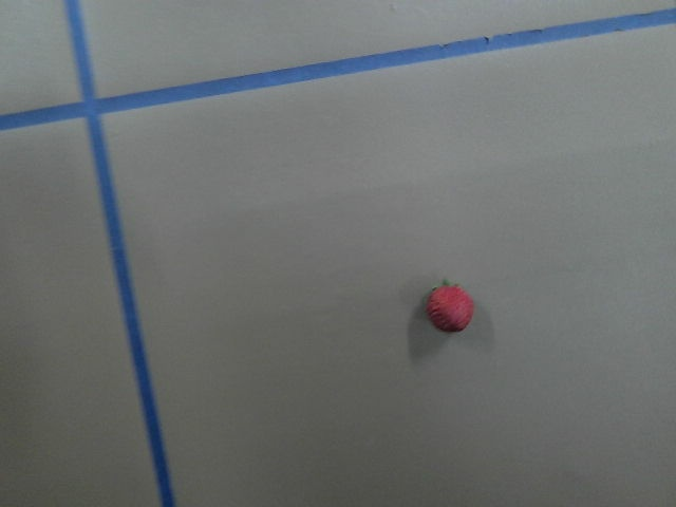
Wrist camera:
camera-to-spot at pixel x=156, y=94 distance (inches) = 12.7
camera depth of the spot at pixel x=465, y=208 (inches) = 13.1
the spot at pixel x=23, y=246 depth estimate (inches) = 12.9
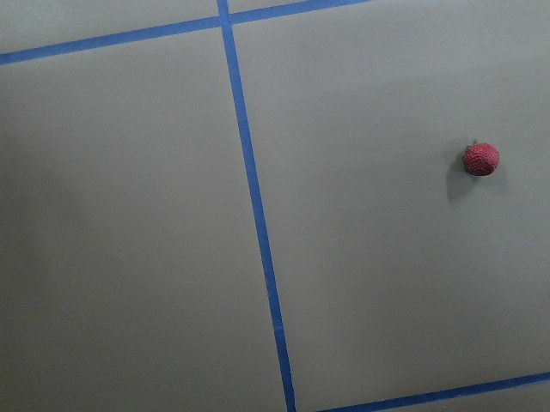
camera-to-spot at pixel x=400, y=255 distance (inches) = 15.2
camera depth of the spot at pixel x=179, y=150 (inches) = 14.9
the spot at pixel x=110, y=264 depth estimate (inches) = 15.2
